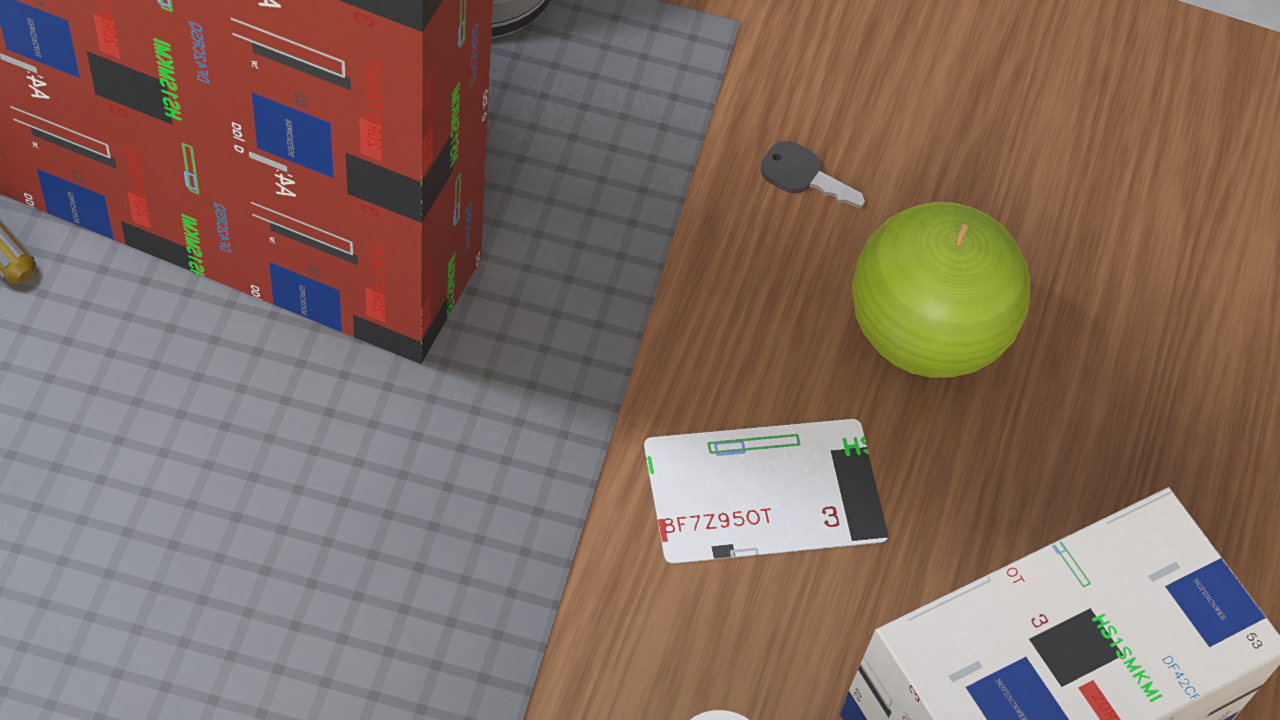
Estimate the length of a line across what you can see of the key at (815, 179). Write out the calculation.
Physical size ≈ 4.7 cm
Endpoints: (766, 155), (863, 203)
Apparent size = √((863 − 766)² + (203 − 155)²) = 108 px
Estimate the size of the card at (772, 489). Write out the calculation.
Physical size ≈ 8.6 cm
Endpoints: (654, 501), (874, 479)
Apparent size = √((874 − 654)² + (501 − 479)²) = 221 px
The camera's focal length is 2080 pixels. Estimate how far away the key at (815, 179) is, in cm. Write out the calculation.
Depth = focal length × physical size / apparent size = 2080 × 4.7 / 108 = 90.5 cm
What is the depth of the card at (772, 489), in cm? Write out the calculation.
Depth = focal length × physical size / apparent size = 2080 × 8.6 / 221 = 80.9 cm
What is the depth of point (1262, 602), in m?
0.787
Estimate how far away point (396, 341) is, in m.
0.801
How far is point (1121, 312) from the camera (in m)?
0.854
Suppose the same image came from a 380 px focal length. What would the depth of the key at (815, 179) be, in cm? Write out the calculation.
Depth = focal length × physical size / apparent size = 380 × 4.7 / 108 = 16.5 cm
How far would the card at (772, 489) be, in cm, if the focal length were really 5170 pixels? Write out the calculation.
Depth = focal length × physical size / apparent size = 5170 × 8.6 / 221 = 201.2 cm
